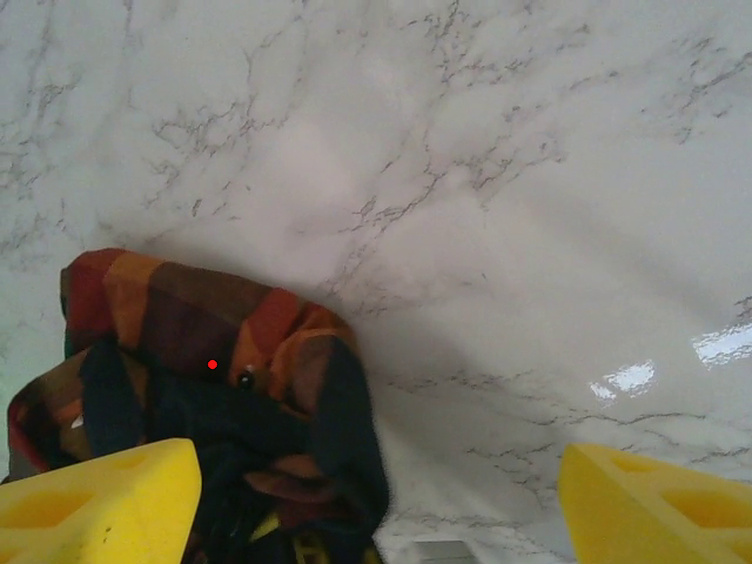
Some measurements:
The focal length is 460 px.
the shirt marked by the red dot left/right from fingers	Left 0.101 metres
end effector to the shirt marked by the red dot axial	0.163 metres
